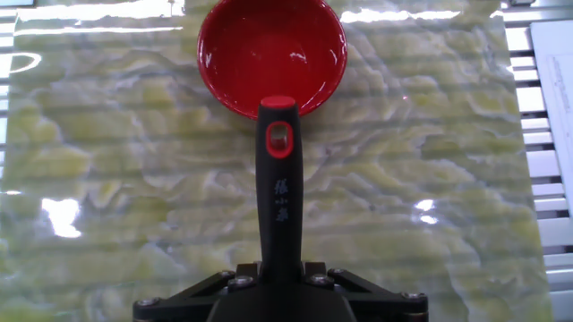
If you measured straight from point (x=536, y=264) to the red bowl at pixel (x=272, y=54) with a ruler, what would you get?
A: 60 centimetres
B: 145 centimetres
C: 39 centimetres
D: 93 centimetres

C

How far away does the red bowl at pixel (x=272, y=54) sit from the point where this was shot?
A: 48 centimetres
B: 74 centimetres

A

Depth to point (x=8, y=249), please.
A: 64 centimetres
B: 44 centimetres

B

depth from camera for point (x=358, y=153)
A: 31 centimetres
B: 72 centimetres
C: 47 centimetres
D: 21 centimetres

C

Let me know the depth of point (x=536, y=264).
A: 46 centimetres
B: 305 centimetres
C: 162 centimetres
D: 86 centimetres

A

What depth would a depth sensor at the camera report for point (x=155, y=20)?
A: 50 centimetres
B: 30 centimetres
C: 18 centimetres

A

